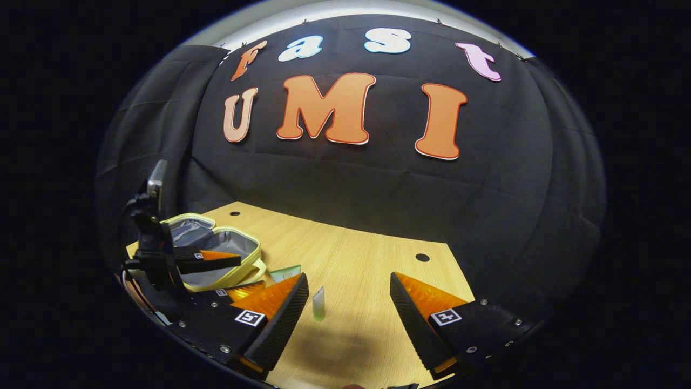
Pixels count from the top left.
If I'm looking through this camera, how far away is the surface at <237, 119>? Approximately 63.7 cm
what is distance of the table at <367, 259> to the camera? Approximately 52.2 cm
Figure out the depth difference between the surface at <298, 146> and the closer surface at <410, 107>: Approximately 14.8 cm
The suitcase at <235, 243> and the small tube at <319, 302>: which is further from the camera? The suitcase
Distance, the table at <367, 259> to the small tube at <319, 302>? Approximately 28.9 cm
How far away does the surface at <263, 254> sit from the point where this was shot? Approximately 48.3 cm
